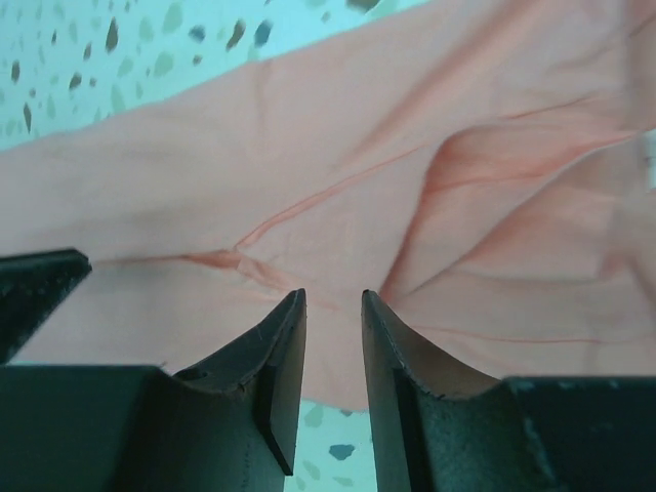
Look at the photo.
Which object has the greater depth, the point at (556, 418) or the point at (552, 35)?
The point at (552, 35).
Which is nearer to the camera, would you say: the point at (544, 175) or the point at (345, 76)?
The point at (544, 175).
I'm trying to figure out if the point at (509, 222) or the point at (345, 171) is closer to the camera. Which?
The point at (509, 222).
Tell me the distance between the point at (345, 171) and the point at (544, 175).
About 10.2 cm.
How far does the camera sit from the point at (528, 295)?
About 20.9 cm.
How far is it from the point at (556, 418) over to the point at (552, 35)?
About 19.1 cm.
